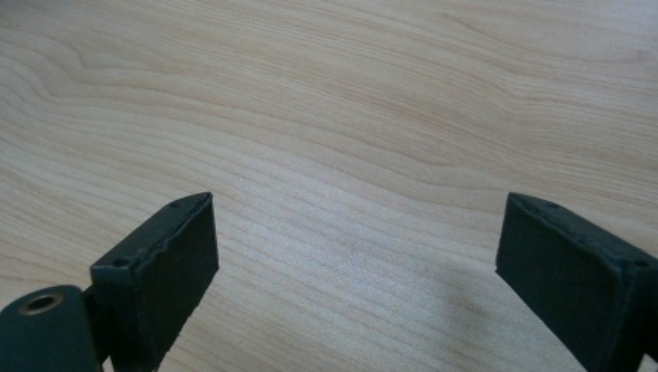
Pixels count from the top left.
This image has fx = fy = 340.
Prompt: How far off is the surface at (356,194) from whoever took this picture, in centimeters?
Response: About 14.5 cm.

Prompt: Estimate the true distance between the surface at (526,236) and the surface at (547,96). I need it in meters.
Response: About 0.108 m.

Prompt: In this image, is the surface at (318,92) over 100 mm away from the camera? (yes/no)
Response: Yes.

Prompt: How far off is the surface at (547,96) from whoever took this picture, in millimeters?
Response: About 157 mm.

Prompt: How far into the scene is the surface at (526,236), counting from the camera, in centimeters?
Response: About 8.2 cm.

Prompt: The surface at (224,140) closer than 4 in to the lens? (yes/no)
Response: No.

